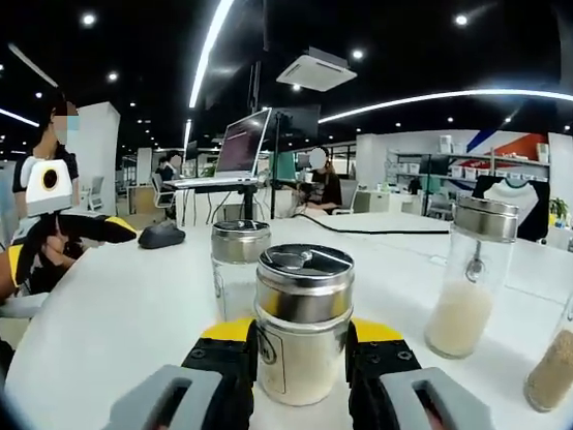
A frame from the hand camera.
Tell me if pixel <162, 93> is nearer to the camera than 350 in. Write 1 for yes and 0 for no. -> 1
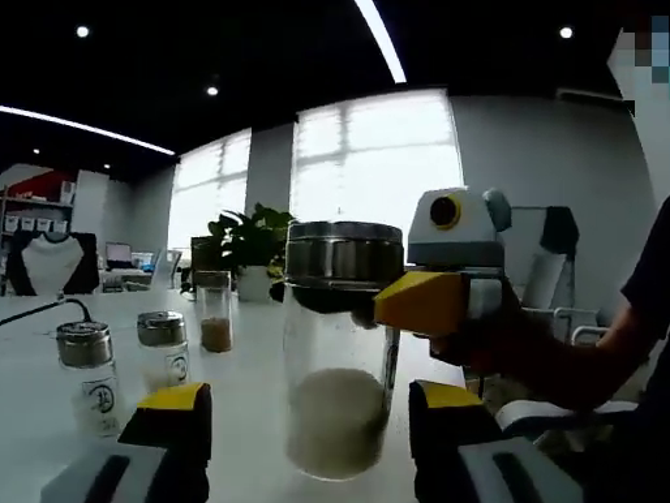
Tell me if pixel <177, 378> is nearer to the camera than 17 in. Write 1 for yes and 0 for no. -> 1
